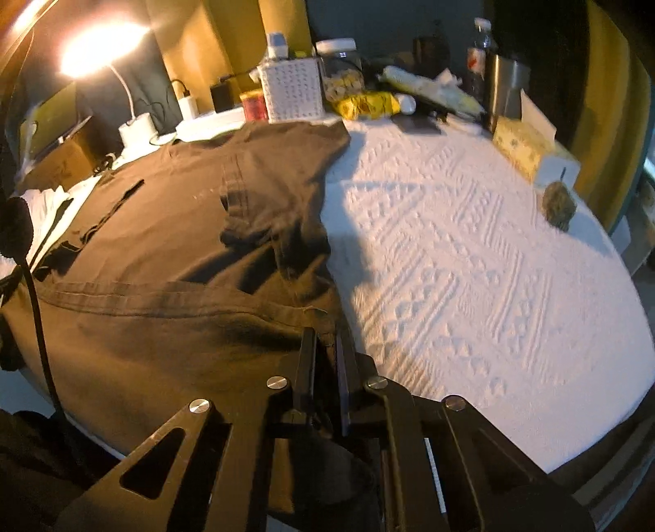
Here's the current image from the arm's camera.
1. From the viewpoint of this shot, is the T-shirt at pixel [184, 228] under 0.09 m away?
Nope
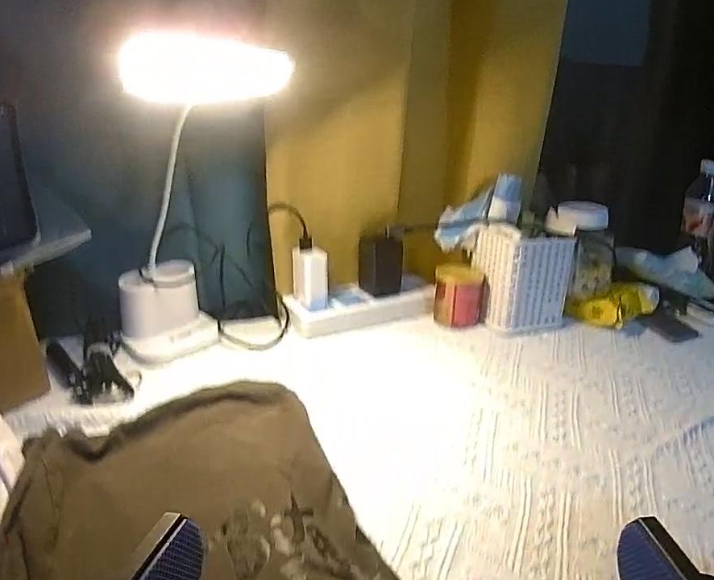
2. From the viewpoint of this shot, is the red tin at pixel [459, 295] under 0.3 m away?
Nope
